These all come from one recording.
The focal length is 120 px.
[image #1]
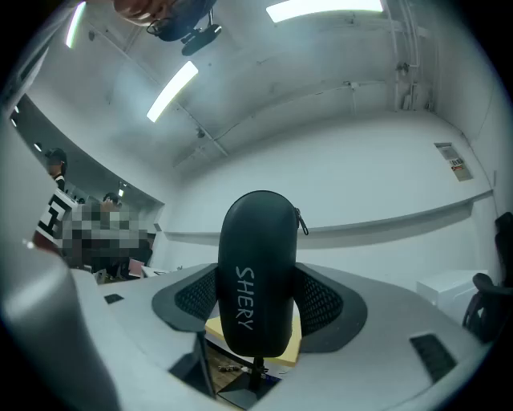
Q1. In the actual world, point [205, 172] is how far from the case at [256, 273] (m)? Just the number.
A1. 2.84

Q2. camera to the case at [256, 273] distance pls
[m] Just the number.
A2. 0.09

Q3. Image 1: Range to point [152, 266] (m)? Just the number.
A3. 1.98

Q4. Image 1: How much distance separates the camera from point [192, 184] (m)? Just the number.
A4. 2.61

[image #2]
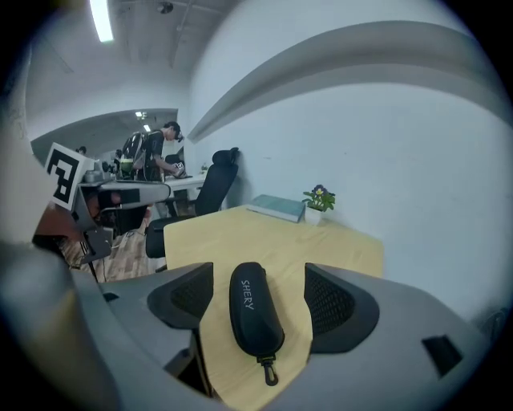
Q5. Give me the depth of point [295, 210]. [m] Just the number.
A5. 0.50

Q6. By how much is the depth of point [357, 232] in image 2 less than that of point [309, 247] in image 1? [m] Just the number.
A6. 0.63

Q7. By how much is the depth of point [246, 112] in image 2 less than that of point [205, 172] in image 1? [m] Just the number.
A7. 1.77

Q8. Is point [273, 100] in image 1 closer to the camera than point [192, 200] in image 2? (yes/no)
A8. yes

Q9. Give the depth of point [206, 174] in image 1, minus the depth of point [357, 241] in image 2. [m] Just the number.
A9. 2.14

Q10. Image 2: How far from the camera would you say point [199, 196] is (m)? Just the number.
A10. 1.14

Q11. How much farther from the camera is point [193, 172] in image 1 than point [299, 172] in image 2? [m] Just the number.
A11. 2.40

